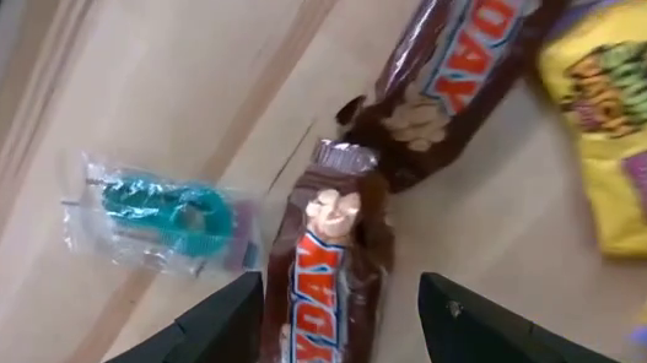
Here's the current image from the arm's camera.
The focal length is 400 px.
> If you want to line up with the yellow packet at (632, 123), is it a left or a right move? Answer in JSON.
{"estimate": "right"}
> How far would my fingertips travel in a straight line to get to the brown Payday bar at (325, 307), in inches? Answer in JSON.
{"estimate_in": 0.4}
